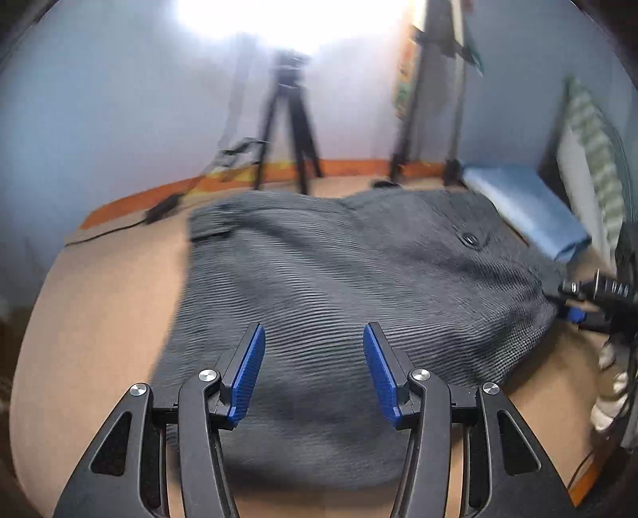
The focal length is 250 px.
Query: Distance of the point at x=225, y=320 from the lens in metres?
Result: It's roughly 0.187 m from the lens.
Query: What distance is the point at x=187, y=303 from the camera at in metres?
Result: 0.207 m.
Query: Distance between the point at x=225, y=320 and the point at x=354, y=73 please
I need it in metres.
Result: Best guess: 0.405 m.
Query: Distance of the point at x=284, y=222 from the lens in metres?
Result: 0.236 m from the camera.
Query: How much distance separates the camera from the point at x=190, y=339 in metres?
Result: Approximately 0.174 m.
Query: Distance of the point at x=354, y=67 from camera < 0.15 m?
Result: Nope
